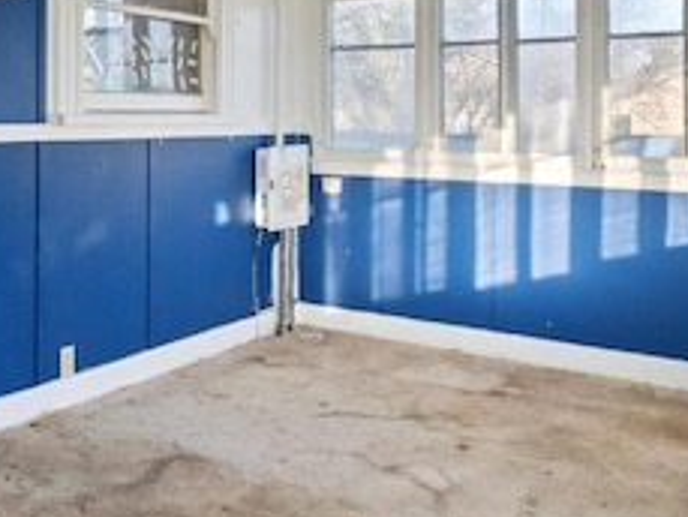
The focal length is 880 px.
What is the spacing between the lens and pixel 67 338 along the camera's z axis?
13.1ft

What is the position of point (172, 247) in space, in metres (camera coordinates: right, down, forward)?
(-0.89, -0.07, 4.53)

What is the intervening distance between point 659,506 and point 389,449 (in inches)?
38.8

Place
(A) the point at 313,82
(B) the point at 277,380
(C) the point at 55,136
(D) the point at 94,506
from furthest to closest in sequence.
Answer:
(A) the point at 313,82 > (B) the point at 277,380 > (C) the point at 55,136 > (D) the point at 94,506

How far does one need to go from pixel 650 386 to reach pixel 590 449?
982 mm

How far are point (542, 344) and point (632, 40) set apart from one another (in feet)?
5.35

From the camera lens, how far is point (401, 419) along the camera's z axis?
3.95 meters

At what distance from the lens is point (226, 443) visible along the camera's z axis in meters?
3.64

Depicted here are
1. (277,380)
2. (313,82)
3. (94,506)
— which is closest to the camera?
(94,506)

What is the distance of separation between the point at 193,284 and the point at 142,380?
0.58 meters

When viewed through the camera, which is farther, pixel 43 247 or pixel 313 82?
pixel 313 82

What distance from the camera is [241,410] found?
4028mm

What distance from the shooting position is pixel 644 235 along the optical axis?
14.6 ft

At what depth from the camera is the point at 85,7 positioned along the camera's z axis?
3.83 metres

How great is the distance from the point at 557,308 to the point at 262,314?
167 centimetres

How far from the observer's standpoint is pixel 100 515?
299 cm

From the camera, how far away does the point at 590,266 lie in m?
4.60

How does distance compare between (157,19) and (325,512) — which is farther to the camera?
(157,19)

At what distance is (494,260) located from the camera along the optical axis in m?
4.87

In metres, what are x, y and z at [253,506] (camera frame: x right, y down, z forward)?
(-0.31, 0.80, 3.09)

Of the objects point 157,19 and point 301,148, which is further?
point 301,148

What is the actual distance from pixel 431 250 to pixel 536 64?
1192mm

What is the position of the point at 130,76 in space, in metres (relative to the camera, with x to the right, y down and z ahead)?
(-1.07, -0.91, 4.23)
